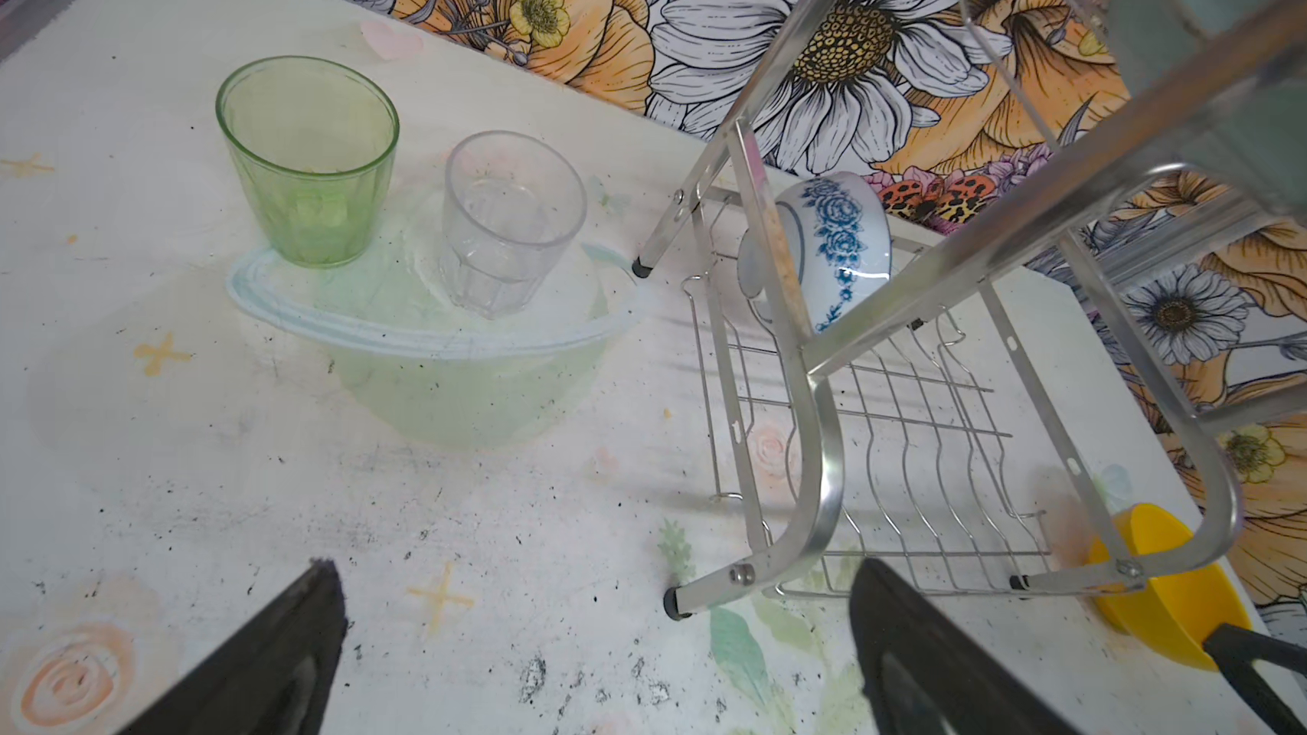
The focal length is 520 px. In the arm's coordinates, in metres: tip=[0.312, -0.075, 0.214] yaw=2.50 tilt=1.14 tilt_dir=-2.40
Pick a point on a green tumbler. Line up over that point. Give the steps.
Green tumbler: at (325, 181)
Spot straight below the gripper: (438, 670)
Gap right in the picture ~ -0.097 m
Gap up in the picture ~ 0.181 m
Picture right, in the arm's axes = (cos(yaw), sin(yaw)) = (cos(2.50), sin(2.50)) = (-0.801, 0.598)
Picture up, in the arm's axes = (-sin(yaw), cos(yaw)) = (-0.598, -0.801)
Move = gap right * picture right + gap up * picture up = -0.097 * (-0.801, 0.598) + 0.181 * (-0.598, -0.801) = (-0.031, -0.203) m
Target = tip + move = (0.312, -0.075) + (-0.031, -0.203) = (0.281, -0.278) m
Distance to move = sqrt((-0.031)**2 + (-0.203)**2) = 0.205 m
Lined up before the move (within 0.02 m)? 0.205 >= 0.02, so no
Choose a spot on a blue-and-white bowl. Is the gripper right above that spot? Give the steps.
Blue-and-white bowl: at (830, 210)
Spot straight below the gripper: (438, 670)
Gap right in the picture ~ 0.173 m
Gap up in the picture ~ 0.208 m
Picture right, in the arm's axes = (cos(yaw), sin(yaw)) = (cos(2.50), sin(2.50)) = (-0.801, 0.598)
Picture up, in the arm's axes = (-sin(yaw), cos(yaw)) = (-0.598, -0.801)
Move = gap right * picture right + gap up * picture up = 0.173 * (-0.801, 0.598) + 0.208 * (-0.598, -0.801) = (-0.263, -0.063) m
Target = tip + move = (0.312, -0.075) + (-0.263, -0.063) = (0.049, -0.138) m
Distance to move = sqrt((-0.263)**2 + (-0.063)**2) = 0.270 m
Lined up (within 0.02 m)? 0.270 >= 0.02, so no
